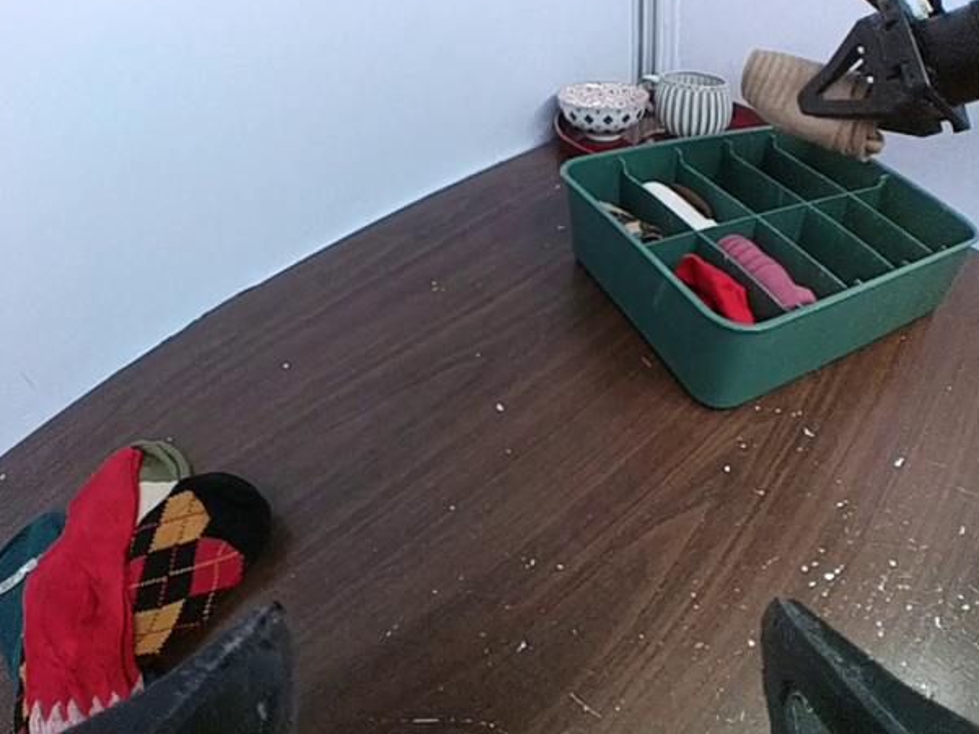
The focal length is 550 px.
The remaining forward travel before the fingers are even with the tan sock at column 774, row 75 is 31 cm.
Aligning the TCP with the bright red knit sock at column 79, row 632 requires a shift to the left.
I need to move sideways to line up with the tan sock at column 774, row 75, and the move is 17 cm right.
